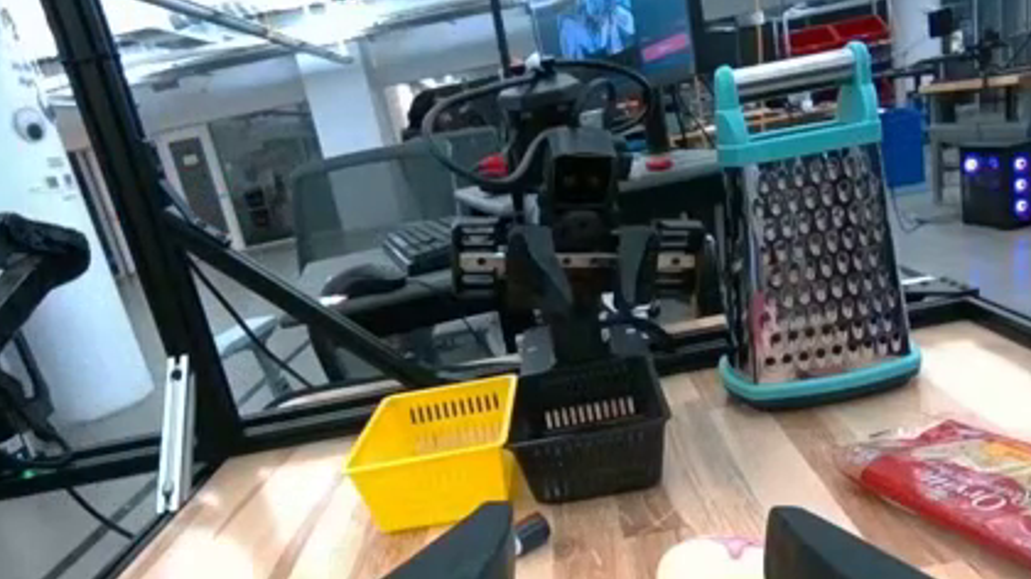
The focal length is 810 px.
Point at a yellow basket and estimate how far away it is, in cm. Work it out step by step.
Position in the image: (428, 460)
Opposite edges: (347, 471), (504, 444)
Apparent span = sqrt((504 - 347)**2 + (471 - 444)**2) = 159 px
Actual span ~ 10.4 cm
Distance = focal length * actual span / apparent span = 810 * 10.4 / 159 = 53.0 cm
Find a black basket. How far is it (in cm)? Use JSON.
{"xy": [585, 442], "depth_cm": 52.8}
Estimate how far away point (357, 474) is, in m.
0.53
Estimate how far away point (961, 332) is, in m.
0.72
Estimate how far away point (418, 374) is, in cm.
75.4
